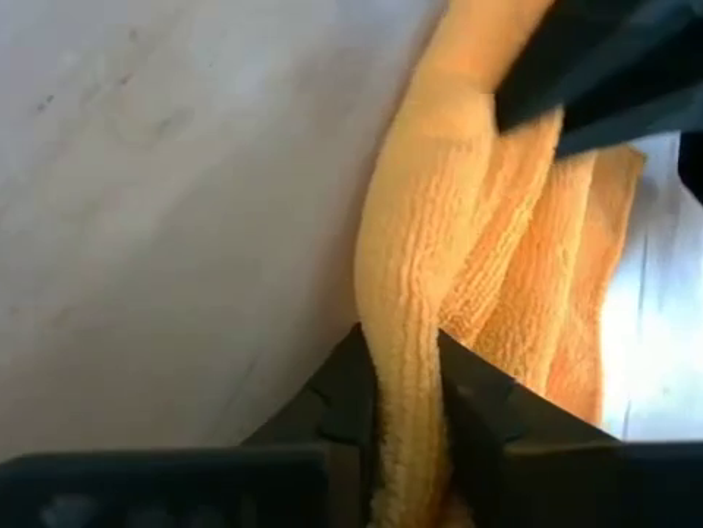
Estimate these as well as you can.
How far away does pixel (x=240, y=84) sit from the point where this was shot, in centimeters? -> Maybe 9.7 centimeters.
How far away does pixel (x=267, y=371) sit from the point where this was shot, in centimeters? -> Maybe 8.9 centimeters.
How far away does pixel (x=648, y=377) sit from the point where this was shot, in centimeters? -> Maybe 15.0 centimeters.
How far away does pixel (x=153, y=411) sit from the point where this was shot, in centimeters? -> Maybe 7.8 centimeters.
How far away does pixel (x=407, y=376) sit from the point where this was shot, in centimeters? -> Maybe 8.5 centimeters.
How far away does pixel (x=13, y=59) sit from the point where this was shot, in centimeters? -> Maybe 7.8 centimeters.
